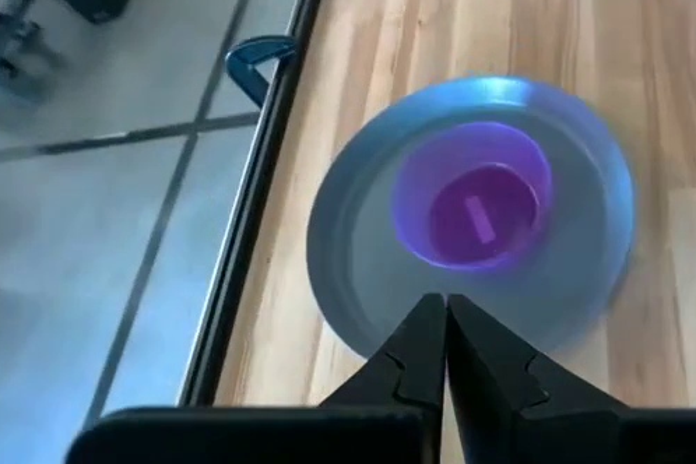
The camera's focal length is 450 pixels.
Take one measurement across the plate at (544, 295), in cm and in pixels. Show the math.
Actual span ≈ 26.0 cm
Opposite edges: (309, 219), (632, 210)
Span in the image = √((632 - 309)² + (219 - 210)²) = 323 px
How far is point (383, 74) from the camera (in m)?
0.485
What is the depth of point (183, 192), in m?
1.951
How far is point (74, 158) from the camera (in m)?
2.386
